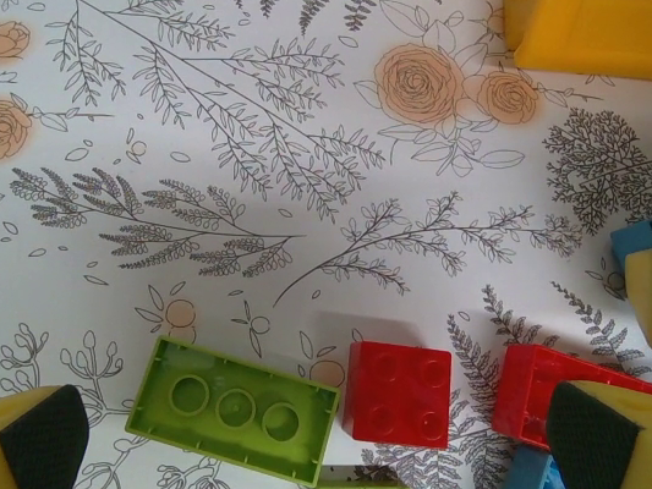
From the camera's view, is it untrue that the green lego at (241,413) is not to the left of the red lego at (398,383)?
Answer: yes
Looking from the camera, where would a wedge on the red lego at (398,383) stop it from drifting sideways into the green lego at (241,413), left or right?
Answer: left
